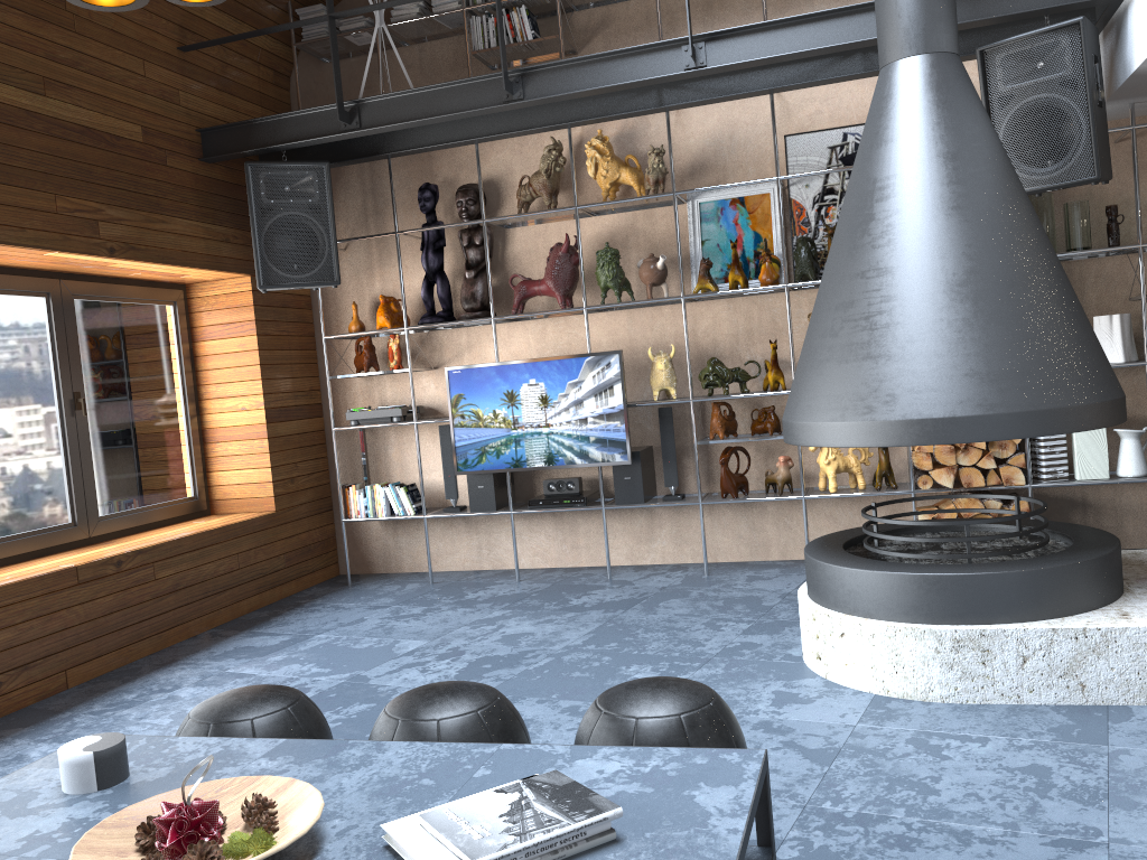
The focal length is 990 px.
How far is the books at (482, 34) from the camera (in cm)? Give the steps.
Edges: (478, 16), (482, 49)
Physical span ≈ 19.4 cm
Span in pixels = √((482 − 478)² + (49 − 16)²) = 33 px
Distance = focal length × physical span / span in pixels = 990 × 19.4 / 33 = 582.0 cm
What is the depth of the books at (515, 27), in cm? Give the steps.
Edges: (516, 7), (519, 43)
Physical span ≈ 21.1 cm
Span in pixels = √((519 − 516)² + (43 − 7)²) = 36 px
Distance = focal length × physical span / span in pixels = 990 × 21.1 / 36 = 580.2 cm
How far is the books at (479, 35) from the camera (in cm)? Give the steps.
Edges: (476, 16), (480, 50)
Physical span ≈ 19.9 cm
Span in pixels = √((480 − 476)² + (50 − 16)²) = 34 px
Distance = focal length × physical span / span in pixels = 990 × 19.9 / 34 = 579.4 cm
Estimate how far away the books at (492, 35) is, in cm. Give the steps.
Edges: (490, 16), (492, 47)
Physical span ≈ 18.5 cm
Span in pixels = √((492 − 490)² + (47 − 16)²) = 31 px
Distance = focal length × physical span / span in pixels = 990 × 18.5 / 31 = 590.8 cm
